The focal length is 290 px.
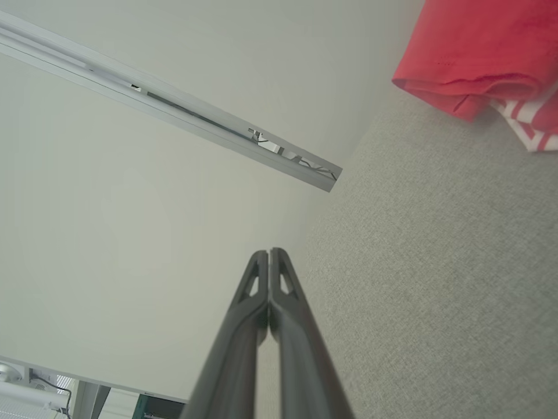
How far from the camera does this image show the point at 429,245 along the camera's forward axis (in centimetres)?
20.5

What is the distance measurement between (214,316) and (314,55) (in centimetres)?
74.0

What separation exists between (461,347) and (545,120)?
13.8cm

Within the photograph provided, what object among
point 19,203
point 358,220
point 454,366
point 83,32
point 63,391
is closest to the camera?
point 454,366

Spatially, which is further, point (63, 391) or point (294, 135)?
point (63, 391)

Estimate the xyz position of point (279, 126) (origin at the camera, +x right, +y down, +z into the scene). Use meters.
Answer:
(0.000, -0.192, 0.687)

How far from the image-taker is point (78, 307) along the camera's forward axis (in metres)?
0.80

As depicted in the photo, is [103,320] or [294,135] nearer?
[294,135]

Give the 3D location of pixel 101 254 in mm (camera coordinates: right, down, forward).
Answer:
(-486, 123, 758)

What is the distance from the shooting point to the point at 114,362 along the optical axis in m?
0.87

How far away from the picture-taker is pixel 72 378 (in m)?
0.94

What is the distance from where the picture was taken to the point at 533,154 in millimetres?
167

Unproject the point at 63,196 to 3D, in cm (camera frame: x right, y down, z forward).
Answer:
(-54.5, -3.4, 70.3)

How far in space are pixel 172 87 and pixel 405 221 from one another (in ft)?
1.96

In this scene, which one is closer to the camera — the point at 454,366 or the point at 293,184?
the point at 454,366

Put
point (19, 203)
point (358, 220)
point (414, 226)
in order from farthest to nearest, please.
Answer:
1. point (19, 203)
2. point (358, 220)
3. point (414, 226)

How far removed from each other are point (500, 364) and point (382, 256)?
0.383 ft

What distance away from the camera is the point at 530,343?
0.13 metres

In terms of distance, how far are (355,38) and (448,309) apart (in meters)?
0.61

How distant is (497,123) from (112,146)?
2.385 feet

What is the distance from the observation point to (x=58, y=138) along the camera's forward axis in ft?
2.16

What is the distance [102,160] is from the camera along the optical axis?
68.5 cm

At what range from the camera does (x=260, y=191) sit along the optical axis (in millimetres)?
743
